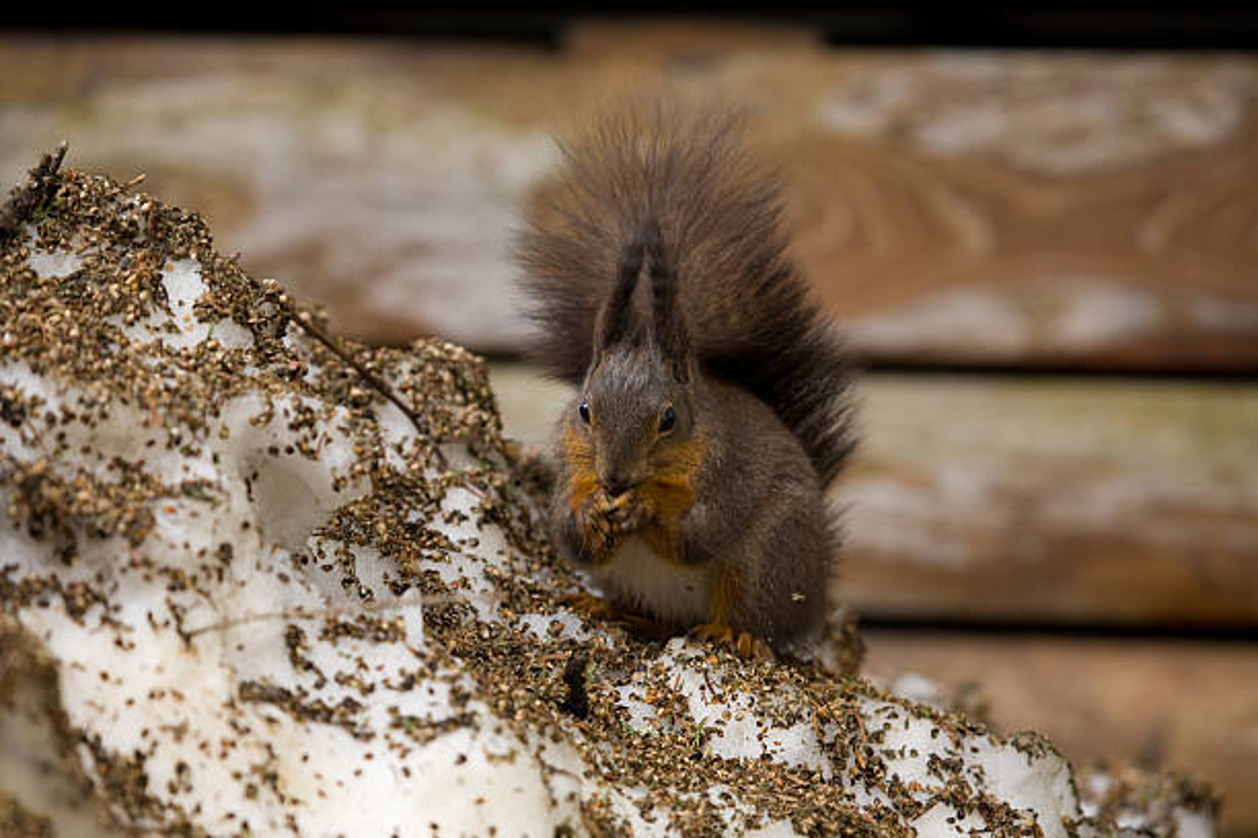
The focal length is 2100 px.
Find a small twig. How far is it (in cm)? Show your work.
Location: (315, 613)
Edges: (186, 633), (453, 598)
Span in pixels = sqrt((453 - 186)^2 + (633 - 598)^2) = 269 px
Physical span: about 10.3 cm
Depth = focal length * physical span / span in pixels = 2100 * 10.3 / 269 = 80.4 cm
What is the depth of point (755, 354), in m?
1.077
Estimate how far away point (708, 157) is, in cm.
105.4
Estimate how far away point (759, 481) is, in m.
0.999
